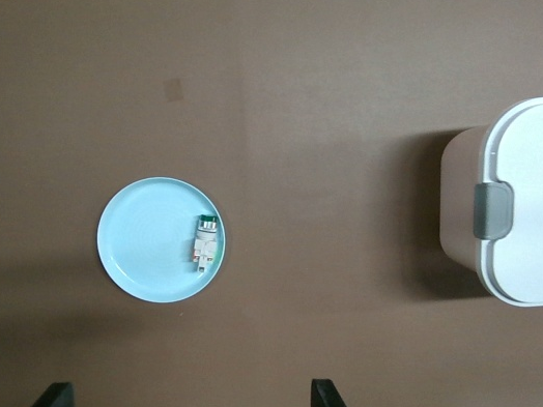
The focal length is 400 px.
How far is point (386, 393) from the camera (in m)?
0.647
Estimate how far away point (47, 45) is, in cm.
54.5
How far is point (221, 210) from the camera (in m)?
0.591
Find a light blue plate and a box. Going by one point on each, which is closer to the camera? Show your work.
Light blue plate: pixel (144, 244), depth ~ 59.4 cm
Box: pixel (519, 161), depth ~ 43.7 cm
Depths: 43.7 < 59.4
Answer: box
